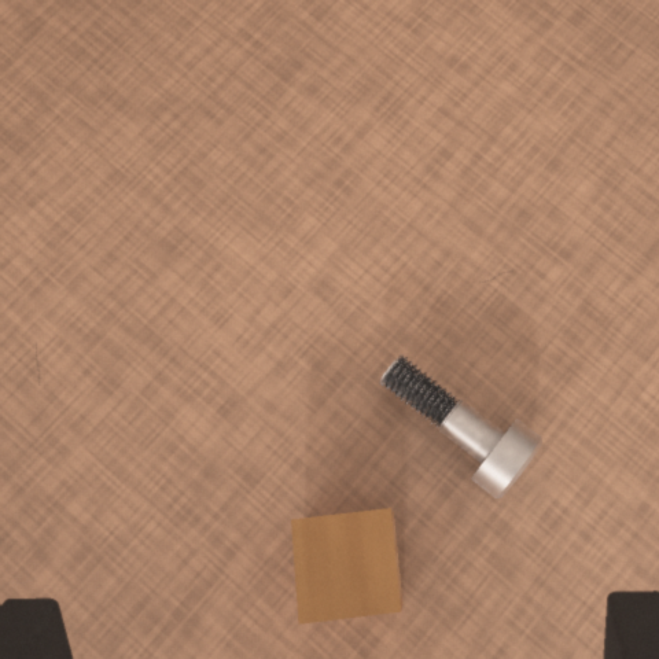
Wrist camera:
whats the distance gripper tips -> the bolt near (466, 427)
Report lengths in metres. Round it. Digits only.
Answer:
0.09
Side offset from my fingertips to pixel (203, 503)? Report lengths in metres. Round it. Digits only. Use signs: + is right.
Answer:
-0.05
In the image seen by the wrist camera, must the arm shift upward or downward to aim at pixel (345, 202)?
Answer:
up
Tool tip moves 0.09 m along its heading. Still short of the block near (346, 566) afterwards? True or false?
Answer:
false
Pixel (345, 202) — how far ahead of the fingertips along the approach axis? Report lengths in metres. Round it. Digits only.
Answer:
0.14
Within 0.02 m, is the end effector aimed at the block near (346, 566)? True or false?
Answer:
false
